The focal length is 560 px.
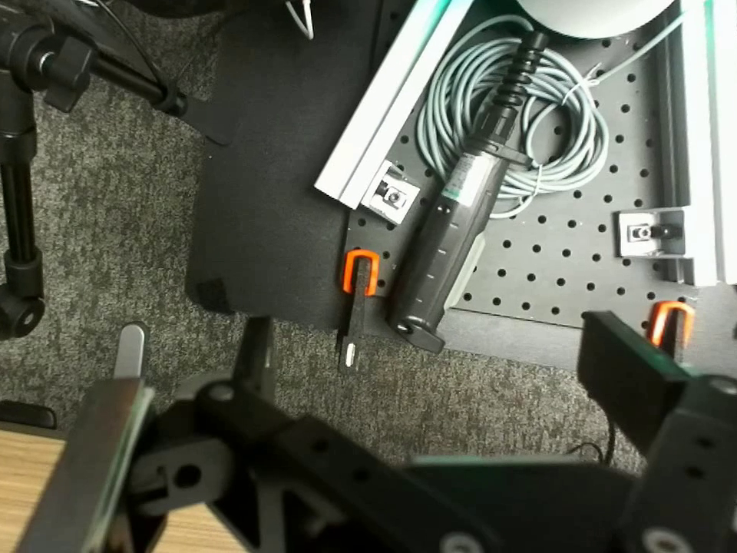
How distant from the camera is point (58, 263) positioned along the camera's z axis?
1.308 m

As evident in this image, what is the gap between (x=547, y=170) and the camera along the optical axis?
1.575 ft

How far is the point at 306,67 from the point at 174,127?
91.1 cm

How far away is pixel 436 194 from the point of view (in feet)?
1.611

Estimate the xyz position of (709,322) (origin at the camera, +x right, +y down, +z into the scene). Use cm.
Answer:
(29.3, 4.0, 51.0)

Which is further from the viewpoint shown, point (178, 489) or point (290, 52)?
point (290, 52)

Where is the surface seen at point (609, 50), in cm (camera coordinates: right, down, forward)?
(19.8, -18.8, 48.3)

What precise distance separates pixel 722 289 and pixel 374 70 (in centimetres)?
35.4

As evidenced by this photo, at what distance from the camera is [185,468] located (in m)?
0.102

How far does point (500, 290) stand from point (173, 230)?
99.8cm

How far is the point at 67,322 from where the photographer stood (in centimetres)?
131.8

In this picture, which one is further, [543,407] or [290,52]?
[543,407]

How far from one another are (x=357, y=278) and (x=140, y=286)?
989mm

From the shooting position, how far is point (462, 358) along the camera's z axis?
1344mm

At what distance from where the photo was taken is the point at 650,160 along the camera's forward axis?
1.608 ft

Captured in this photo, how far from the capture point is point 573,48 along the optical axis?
481 millimetres

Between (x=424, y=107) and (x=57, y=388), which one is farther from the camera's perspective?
(x=57, y=388)
